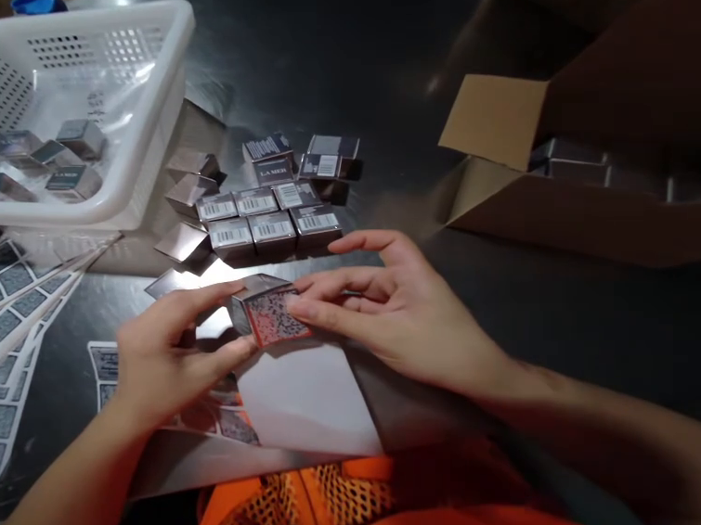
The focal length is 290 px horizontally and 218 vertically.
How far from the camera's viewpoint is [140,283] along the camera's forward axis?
274mm

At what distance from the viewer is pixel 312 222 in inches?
11.20

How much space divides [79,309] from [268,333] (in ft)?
0.80

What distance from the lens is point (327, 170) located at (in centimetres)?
31.1

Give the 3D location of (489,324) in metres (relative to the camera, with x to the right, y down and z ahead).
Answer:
(0.123, 0.079, 0.363)

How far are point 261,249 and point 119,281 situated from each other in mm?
172

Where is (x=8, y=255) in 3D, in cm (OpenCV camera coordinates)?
(-41.6, -0.8, 24.3)

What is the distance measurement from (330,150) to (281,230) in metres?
0.14

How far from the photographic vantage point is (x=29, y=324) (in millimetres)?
224

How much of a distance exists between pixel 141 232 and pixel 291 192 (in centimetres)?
19.7

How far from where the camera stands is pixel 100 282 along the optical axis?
0.864ft

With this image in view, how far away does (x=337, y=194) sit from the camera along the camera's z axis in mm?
356

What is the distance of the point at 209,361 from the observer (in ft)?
0.57

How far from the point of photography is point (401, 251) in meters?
0.20

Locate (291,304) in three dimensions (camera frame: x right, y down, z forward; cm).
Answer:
(-3.5, 3.5, 18.6)

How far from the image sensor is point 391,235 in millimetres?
203
